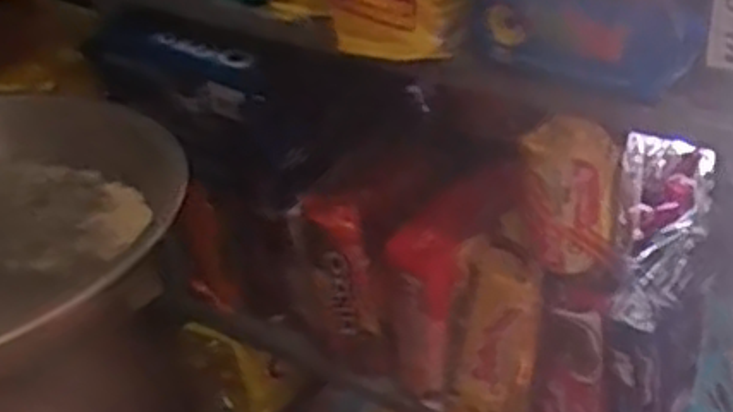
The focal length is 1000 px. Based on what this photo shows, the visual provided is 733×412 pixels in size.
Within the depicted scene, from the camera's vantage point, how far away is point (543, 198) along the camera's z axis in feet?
1.98

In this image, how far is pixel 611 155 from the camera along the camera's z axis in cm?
57.7

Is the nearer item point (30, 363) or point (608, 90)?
point (608, 90)

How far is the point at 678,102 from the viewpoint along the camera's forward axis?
20.88 inches

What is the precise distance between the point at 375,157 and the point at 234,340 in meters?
0.22

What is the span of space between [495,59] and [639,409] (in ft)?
0.82

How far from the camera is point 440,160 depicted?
75.6 centimetres

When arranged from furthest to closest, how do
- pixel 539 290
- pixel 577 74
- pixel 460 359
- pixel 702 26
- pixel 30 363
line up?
pixel 30 363, pixel 460 359, pixel 539 290, pixel 577 74, pixel 702 26

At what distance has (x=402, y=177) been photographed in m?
0.77

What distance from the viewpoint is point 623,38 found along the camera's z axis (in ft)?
1.64

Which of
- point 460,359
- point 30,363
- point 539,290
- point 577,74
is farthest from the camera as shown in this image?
point 30,363

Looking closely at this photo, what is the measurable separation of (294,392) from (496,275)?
38.8 cm

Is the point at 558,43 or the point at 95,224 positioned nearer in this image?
the point at 558,43

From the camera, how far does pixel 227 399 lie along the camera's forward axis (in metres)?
0.97

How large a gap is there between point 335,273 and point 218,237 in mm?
166

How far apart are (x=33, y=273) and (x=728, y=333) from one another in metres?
0.43

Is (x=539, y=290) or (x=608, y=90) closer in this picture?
(x=608, y=90)

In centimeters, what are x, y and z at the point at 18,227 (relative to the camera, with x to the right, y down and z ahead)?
(-22.0, 1.4, 66.6)

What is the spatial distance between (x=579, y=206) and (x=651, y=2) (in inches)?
5.76

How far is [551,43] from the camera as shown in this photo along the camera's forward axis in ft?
1.77

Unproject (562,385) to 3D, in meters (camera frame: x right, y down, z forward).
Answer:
(0.137, 0.125, 0.686)

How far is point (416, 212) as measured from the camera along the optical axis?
0.77 m

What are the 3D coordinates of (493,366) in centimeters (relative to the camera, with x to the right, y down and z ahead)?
(9.2, 11.6, 71.2)
